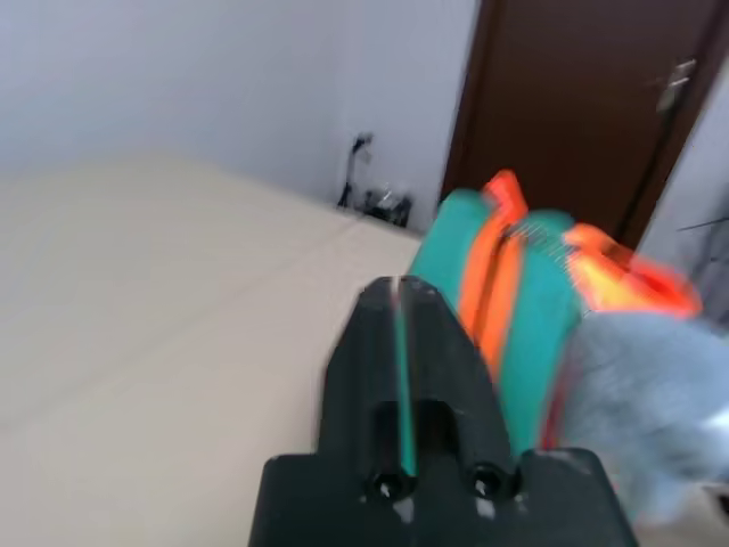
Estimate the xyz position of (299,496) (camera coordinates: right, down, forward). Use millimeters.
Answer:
(-9, 31, 62)

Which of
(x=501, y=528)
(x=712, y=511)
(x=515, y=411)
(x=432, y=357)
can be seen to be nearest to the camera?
(x=501, y=528)

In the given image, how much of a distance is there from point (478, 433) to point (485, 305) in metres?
0.133

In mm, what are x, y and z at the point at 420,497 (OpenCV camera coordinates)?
(8, 31, 63)

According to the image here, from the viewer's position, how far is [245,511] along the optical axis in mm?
321

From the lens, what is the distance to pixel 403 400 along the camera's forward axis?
7.8 cm

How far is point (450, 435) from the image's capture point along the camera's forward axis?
7.4cm

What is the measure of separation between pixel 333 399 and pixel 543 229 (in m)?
0.186

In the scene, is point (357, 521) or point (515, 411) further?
point (515, 411)

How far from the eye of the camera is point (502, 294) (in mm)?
200

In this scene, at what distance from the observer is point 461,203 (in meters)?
0.251

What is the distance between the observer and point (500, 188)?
0.235 metres

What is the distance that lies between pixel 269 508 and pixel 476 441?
0.032m

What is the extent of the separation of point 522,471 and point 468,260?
0.155 metres

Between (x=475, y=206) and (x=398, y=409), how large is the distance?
0.187 metres

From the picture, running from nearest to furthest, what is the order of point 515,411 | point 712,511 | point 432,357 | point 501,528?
1. point 501,528
2. point 432,357
3. point 515,411
4. point 712,511

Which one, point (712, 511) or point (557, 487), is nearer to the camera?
point (557, 487)

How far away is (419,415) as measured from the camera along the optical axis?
0.250 ft

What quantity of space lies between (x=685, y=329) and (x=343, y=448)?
0.166 meters

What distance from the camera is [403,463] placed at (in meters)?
0.069

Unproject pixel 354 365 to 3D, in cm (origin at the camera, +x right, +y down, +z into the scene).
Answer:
(-0.2, 1.7, 8.6)

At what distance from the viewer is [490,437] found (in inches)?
2.77

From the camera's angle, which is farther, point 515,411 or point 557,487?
point 515,411
